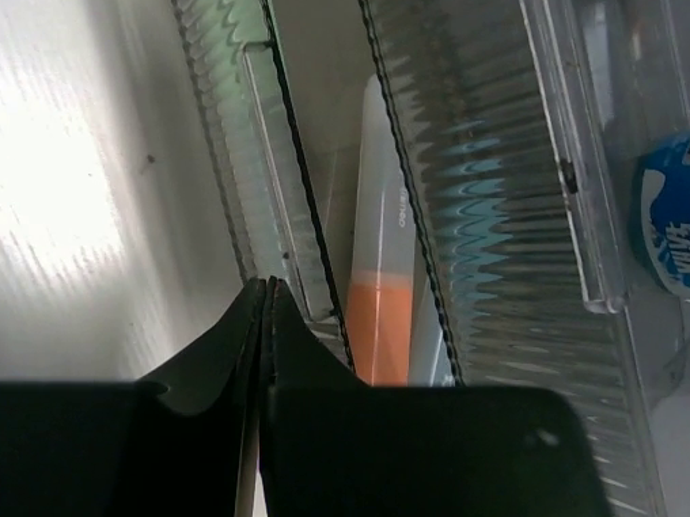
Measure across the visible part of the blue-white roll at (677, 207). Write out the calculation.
Actual span ≈ 6.0 cm
Endpoints: (677, 136), (677, 295)
Span in the image = 295 − 136 = 159 px
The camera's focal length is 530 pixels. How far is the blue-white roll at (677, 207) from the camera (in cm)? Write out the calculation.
Depth = focal length × actual span / span in the image = 530 × 6.0 / 159 = 20.0 cm
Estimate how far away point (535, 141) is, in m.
0.11
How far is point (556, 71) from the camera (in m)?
0.10
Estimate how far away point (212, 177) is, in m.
0.23
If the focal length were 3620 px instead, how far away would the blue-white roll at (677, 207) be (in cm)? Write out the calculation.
Depth = focal length × actual span / span in the image = 3620 × 6.0 / 159 = 136.6 cm
